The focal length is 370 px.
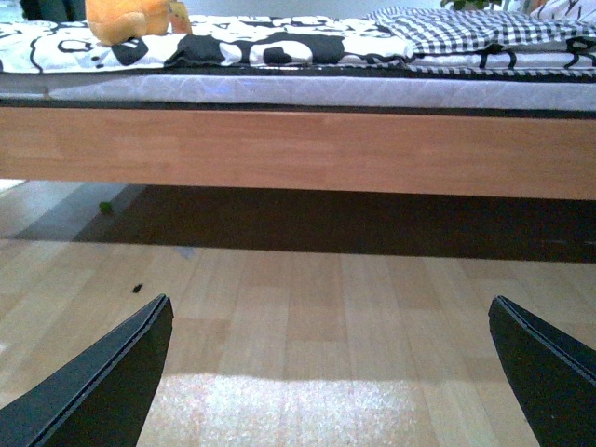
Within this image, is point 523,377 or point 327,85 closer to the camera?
point 523,377

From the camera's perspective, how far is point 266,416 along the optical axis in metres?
0.63

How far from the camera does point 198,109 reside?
79.7 cm

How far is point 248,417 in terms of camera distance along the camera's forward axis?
2.071 ft

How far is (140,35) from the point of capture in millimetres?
877

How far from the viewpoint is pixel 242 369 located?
72.6 cm

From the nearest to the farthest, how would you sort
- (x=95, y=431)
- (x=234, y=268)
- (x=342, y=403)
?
(x=95, y=431) < (x=342, y=403) < (x=234, y=268)

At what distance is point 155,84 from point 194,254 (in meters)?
0.46

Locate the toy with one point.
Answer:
(131,19)

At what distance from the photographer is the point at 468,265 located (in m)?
1.01

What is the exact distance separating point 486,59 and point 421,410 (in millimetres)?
715

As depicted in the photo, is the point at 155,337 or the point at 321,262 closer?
the point at 155,337

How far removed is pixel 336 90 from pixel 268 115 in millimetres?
152

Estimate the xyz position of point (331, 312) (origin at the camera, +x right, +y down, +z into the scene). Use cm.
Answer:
(7.9, 19.9, 87.0)

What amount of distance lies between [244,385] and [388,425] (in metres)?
0.27

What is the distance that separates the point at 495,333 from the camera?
0.321ft

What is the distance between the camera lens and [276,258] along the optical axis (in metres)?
1.03

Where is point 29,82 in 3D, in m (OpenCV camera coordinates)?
(-0.601, -0.325, 0.820)
